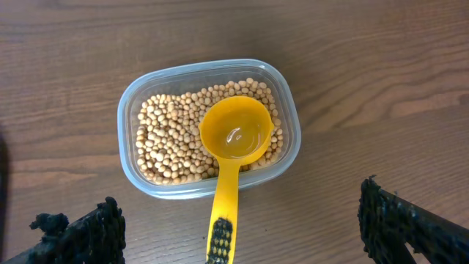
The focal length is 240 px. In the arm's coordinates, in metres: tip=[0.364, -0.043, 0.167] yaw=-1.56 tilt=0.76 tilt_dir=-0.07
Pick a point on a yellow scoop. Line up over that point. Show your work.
Yellow scoop: pixel (237, 125)
Going straight down, the gripper lands at: (223, 214)
Offset right in the picture ≈ 0.013 m
Offset up in the picture ≈ 0.083 m
Picture right, in the arm's axes = (cos(yaw), sin(yaw)) = (cos(-1.56), sin(-1.56)) = (0.011, -1.000)
Picture up, in the arm's axes = (-sin(yaw), cos(yaw)) = (1.000, 0.011)
Move = offset right × picture right + offset up × picture up = 0.013 × (0.011, -1.000) + 0.083 × (1.000, 0.011) = (0.083, -0.012) m
Target = tip + move = (0.364, -0.043) + (0.083, -0.012) = (0.447, -0.055) m
Length of the move = √(0.083² + (-0.012)²) = 0.084 m
Lined up before moving (within 0.02 m)? 0.084 ≥ 0.02, so no
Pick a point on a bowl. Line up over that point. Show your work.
Bowl: pixel (186, 78)
Going straight down, the gripper lands at: (223, 214)
Offset right in the picture ≈ -0.039 m
Offset up in the picture ≈ 0.125 m
Picture right, in the arm's axes = (cos(yaw), sin(yaw)) = (cos(-1.56), sin(-1.56)) = (0.011, -1.000)
Picture up, in the arm's axes = (-sin(yaw), cos(yaw)) = (1.000, 0.011)
Move = offset right × picture right + offset up × picture up = -0.039 × (0.011, -1.000) + 0.125 × (1.000, 0.011) = (0.125, 0.040) m
Target = tip + move = (0.364, -0.043) + (0.125, 0.040) = (0.489, -0.003) m
Length of the move = √(0.125² + 0.040²) = 0.131 m
Lined up before moving (within 0.02 m)? 0.131 ≥ 0.02, so no
